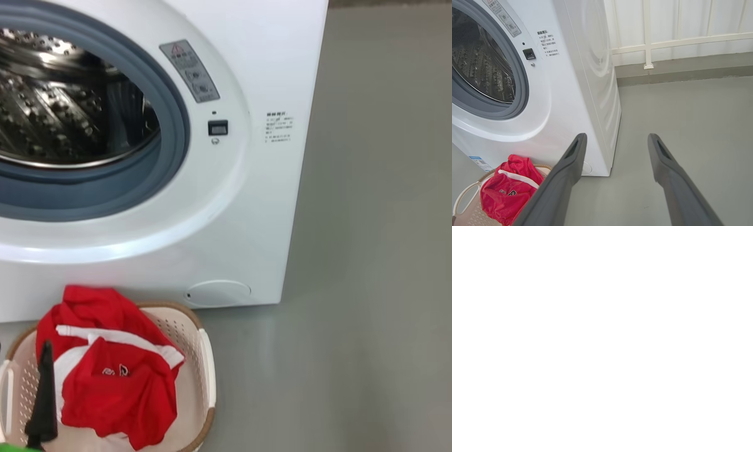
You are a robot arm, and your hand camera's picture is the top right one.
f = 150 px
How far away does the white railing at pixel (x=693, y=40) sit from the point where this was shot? It's 0.985 meters away.
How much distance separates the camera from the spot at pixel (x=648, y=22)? 0.958 meters.
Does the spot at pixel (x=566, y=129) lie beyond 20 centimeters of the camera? Yes.
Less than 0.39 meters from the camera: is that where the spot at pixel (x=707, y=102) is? No.
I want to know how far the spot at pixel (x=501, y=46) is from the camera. Close to 0.337 meters.
